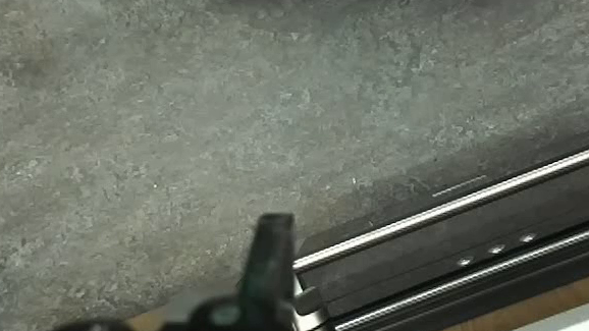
1. Range to point column 66, row 192, in feet? Use a full sentence.
The photo places point column 66, row 192 at a depth of 4.8ft.
2. Depth-wise, point column 208, row 147 or point column 345, row 235: which comes first? Use a full sentence.
Comparing how far point column 208, row 147 and point column 345, row 235 are from the camera, the nearer is point column 345, row 235.
3. how far point column 250, row 315 from point column 191, row 190
(Unit: feet) Tell me briefly.
Point column 250, row 315 and point column 191, row 190 are 4.3ft apart.
4. Estimate the camera's range to point column 144, row 305. (Unit: feet) Use a full sentence.
Point column 144, row 305 has a depth from the camera of 4.8ft.
